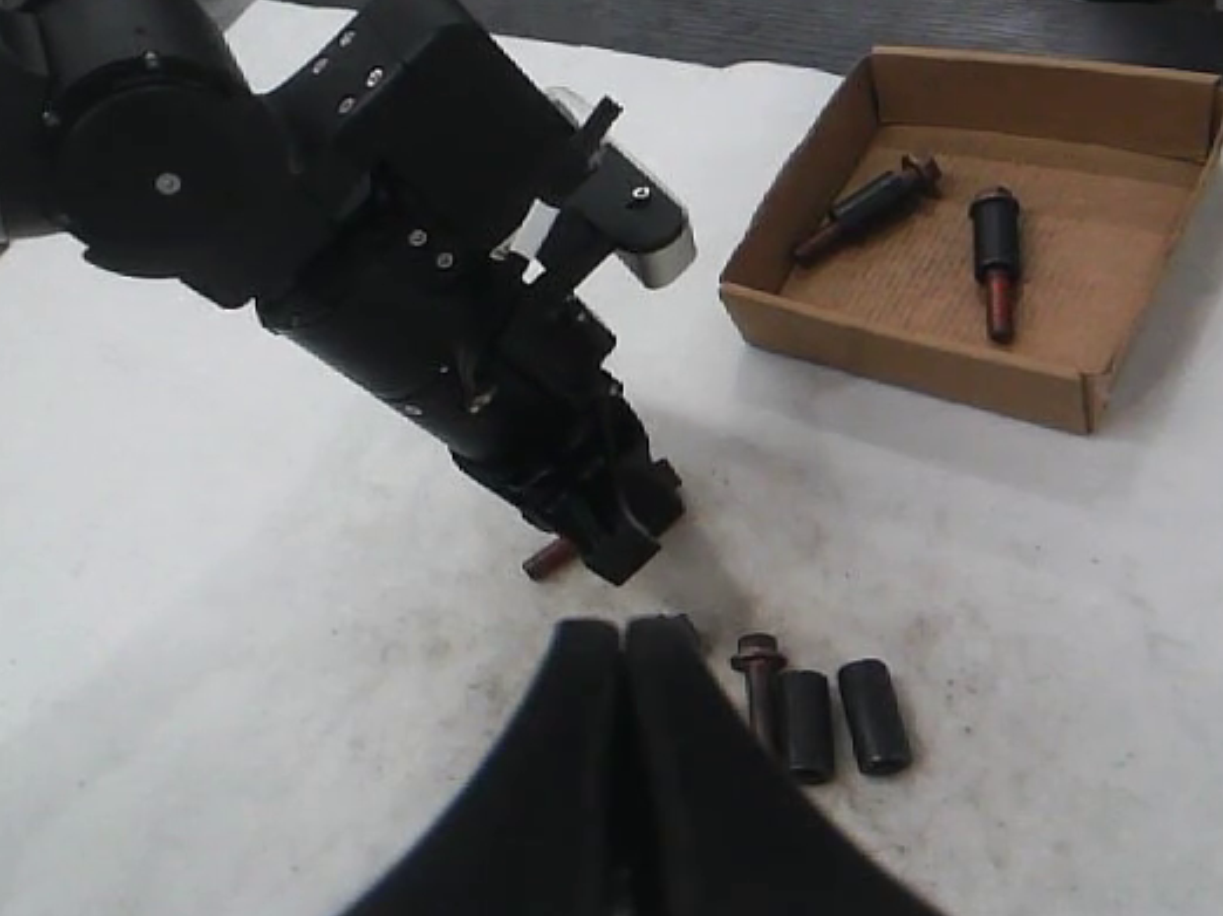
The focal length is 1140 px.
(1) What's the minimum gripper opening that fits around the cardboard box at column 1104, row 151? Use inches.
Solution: 6.3 inches
